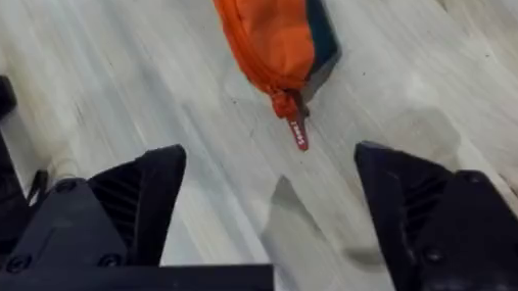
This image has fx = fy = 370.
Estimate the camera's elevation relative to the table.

roughly 30.0 cm

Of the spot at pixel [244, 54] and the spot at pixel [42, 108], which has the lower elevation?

the spot at pixel [42, 108]

